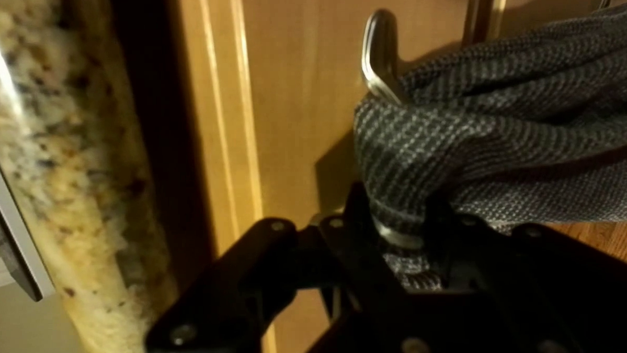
Find the distance between point (x=110, y=334) and the camera. [centimetres] -> 12.4
Can you tell if point (x=206, y=118) is more than 20 centimetres away from the camera? -> no
What is the true 3D distance from point (x=200, y=97) to point (x=110, y=334)? [centimetres] -> 8.3
depth of point (x=200, y=97)
[centimetres] -> 13.4
